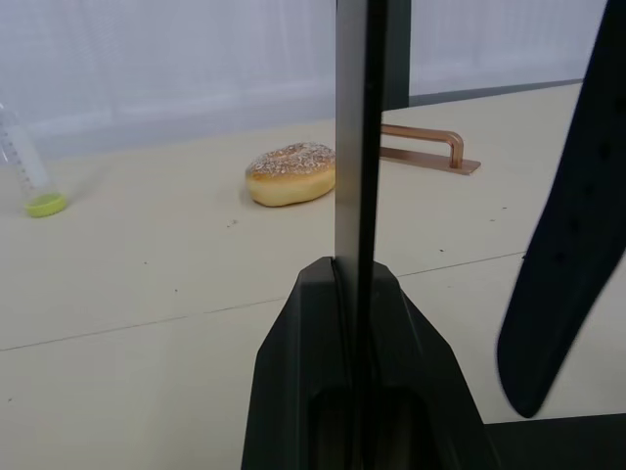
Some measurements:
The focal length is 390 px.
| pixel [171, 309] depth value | 23.4 centimetres |
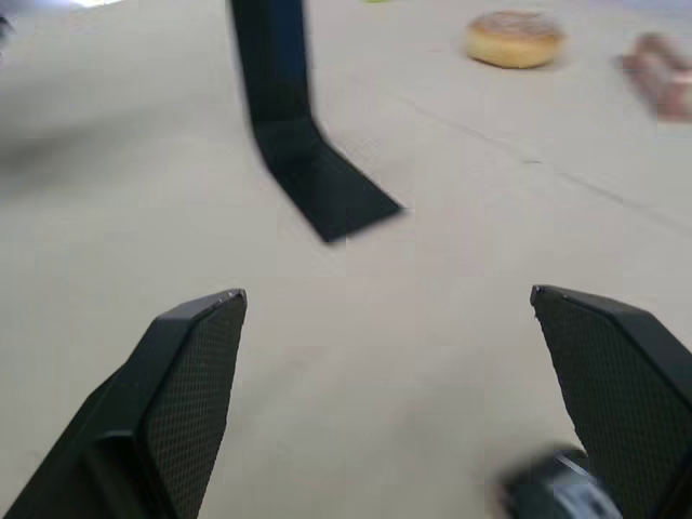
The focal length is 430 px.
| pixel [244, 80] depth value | 29.5 centimetres |
